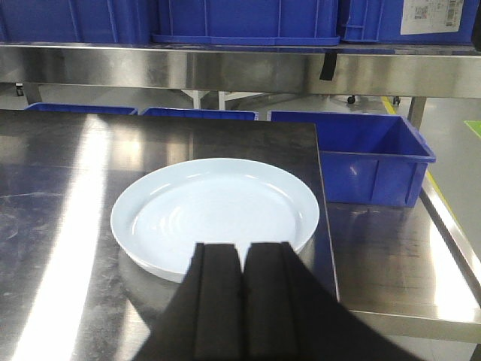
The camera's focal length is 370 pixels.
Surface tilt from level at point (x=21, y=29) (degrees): 88
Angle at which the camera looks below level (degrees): 30
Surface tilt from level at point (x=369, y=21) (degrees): 83
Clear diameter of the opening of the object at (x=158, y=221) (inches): 6.6
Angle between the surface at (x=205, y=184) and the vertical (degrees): 84
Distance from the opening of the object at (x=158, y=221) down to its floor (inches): 0.7
